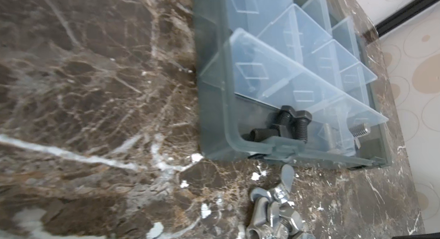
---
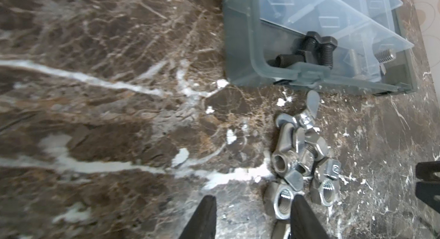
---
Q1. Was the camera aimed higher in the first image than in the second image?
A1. yes

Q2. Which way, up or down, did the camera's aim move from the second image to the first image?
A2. up

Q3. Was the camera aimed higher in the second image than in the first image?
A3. no

